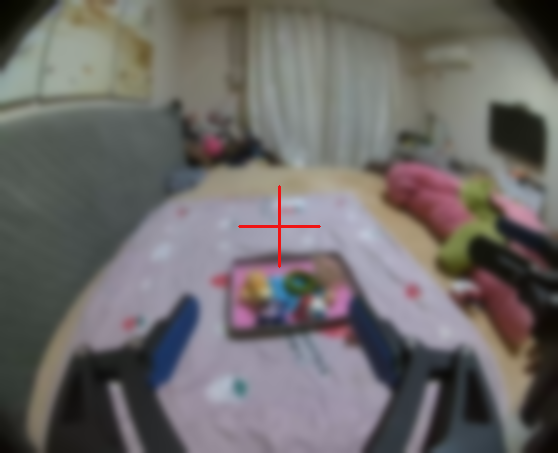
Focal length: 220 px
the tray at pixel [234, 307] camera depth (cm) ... 47.0
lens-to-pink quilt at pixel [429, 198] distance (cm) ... 78.1
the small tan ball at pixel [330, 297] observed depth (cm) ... 46.5
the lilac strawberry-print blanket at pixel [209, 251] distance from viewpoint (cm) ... 64.5
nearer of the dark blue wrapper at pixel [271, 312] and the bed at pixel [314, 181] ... dark blue wrapper
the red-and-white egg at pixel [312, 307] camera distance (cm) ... 41.8
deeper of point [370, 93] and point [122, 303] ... point [370, 93]
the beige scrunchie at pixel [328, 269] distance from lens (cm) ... 52.3
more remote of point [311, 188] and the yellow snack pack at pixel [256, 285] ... point [311, 188]
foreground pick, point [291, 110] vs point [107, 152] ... point [107, 152]
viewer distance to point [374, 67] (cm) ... 204.7
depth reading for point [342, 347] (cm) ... 37.4
